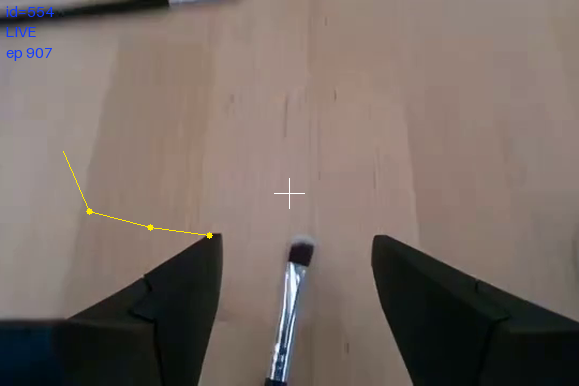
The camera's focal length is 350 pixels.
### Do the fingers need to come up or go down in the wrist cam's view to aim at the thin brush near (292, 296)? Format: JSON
{"result": "down"}

